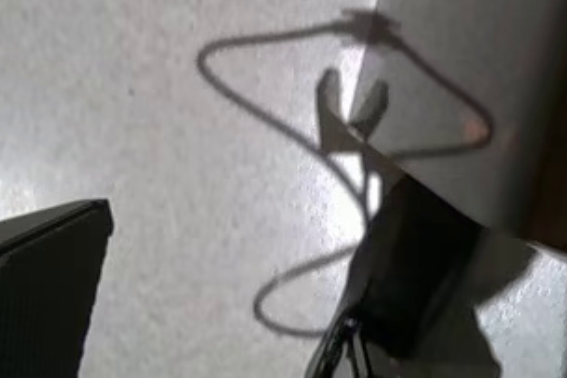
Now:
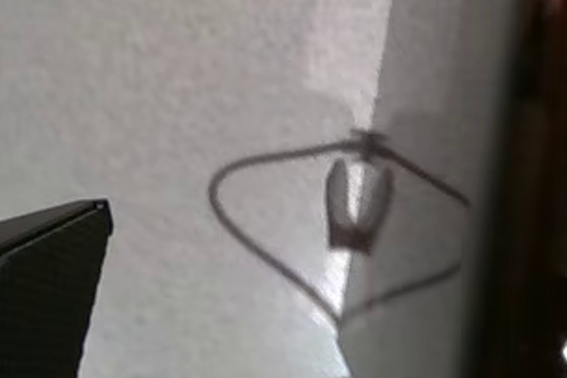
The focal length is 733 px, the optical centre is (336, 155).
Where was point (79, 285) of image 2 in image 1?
on the gripper
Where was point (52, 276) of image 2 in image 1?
on the gripper
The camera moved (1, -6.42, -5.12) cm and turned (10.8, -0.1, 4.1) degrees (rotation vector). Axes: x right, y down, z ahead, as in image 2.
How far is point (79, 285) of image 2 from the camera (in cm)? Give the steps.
Match in image 1: it moves with the camera, so can't triangulate
Estimated depth ~ 10.3 cm
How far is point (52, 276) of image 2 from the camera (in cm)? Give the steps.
Match in image 1: it moves with the camera, so can't triangulate
Estimated depth ~ 9.6 cm
